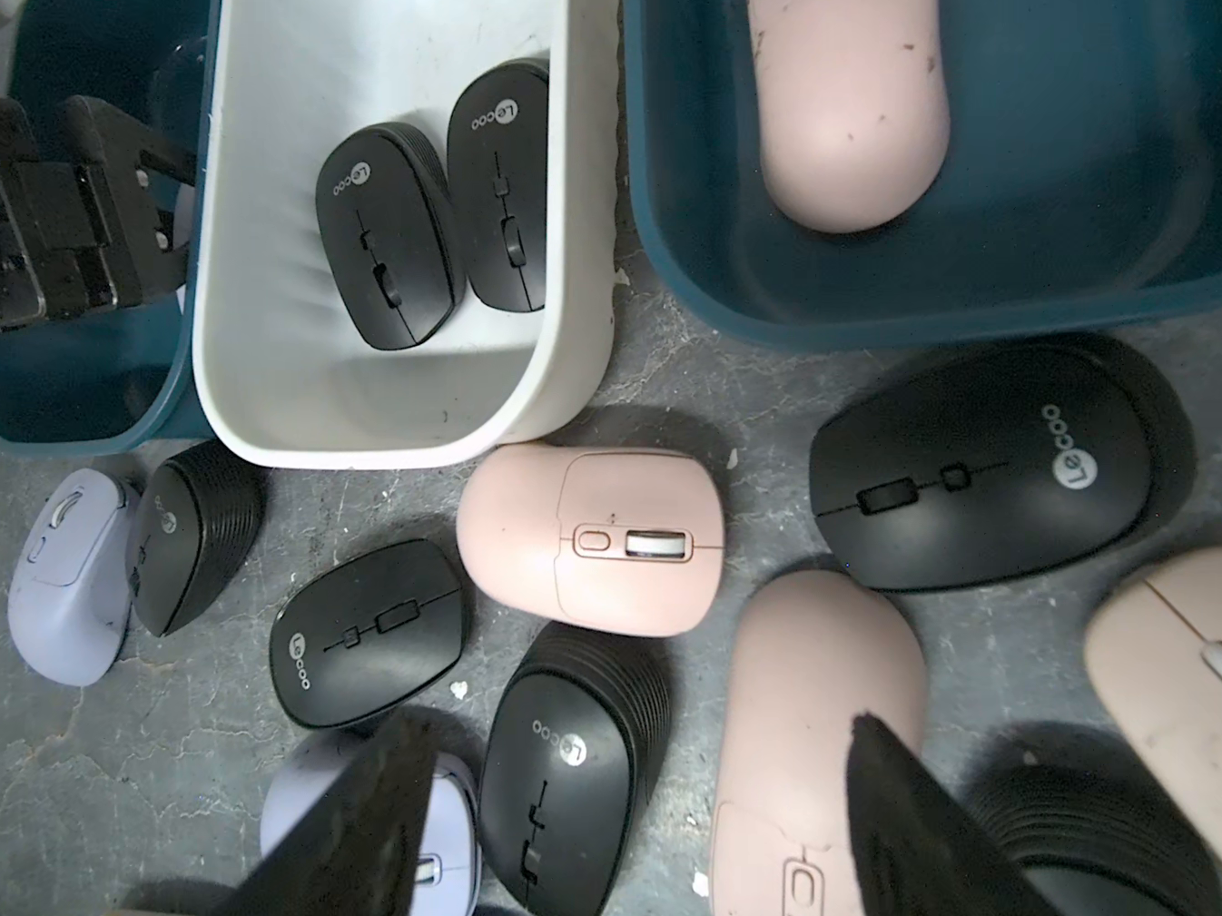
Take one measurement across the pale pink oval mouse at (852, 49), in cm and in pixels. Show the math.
Actual size ≈ 5.5 cm
Edges: (753, 57), (940, 43)
Size in the image = √((940 - 753)² + (57 - 43)²) = 188 px
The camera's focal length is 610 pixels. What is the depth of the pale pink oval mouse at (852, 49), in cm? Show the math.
Distance = focal length × actual size / size in the image = 610 × 5.5 / 188 = 17.8 cm
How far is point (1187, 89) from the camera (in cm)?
17.5
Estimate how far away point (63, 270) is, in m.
0.208
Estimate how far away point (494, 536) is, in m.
0.214
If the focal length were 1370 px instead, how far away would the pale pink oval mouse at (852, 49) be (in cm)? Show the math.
Distance = focal length × actual size / size in the image = 1370 × 5.5 / 188 = 40.1 cm
